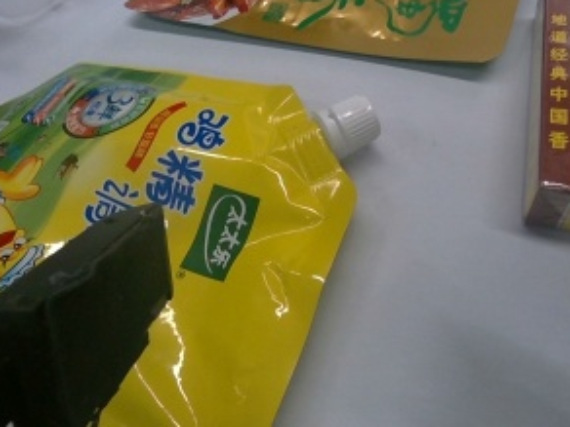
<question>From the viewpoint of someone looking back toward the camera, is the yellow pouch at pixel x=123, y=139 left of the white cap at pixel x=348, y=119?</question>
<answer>No.</answer>
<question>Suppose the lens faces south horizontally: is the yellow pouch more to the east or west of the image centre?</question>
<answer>East.</answer>
